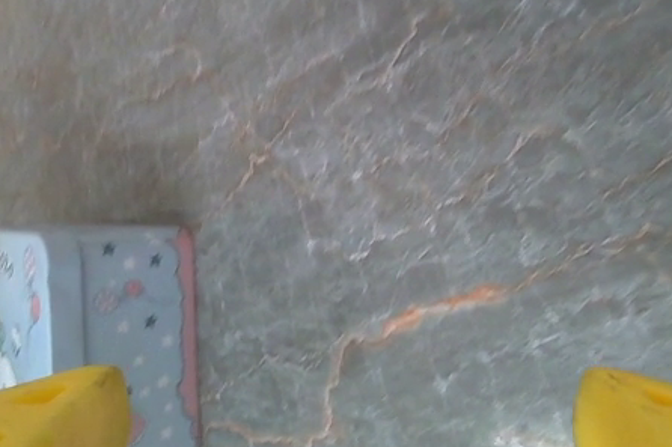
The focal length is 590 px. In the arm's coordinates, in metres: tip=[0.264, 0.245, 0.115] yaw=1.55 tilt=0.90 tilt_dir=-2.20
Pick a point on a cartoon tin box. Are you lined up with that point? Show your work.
Cartoon tin box: at (53, 298)
Where the gripper would land if it went straight down: (609, 302)
Offset right in the picture ≈ -0.208 m
Offset up in the picture ≈ -0.018 m
Picture right, in the arm's axes = (cos(yaw), sin(yaw)) = (cos(1.55), sin(1.55)) = (0.021, 1.000)
Picture up, in the arm's axes = (-sin(yaw), cos(yaw)) = (-1.000, 0.021)
Move = offset right × picture right + offset up × picture up = -0.208 × (0.021, 1.000) + (-0.018) × (-1.000, 0.021) = (0.014, -0.208) m
Target = tip + move = (0.264, 0.245) + (0.014, -0.208) = (0.278, 0.037) m
Length of the move = √(0.014² + (-0.208)²) = 0.208 m
Lined up (within 0.02 m)? 0.208 ≥ 0.02, so no
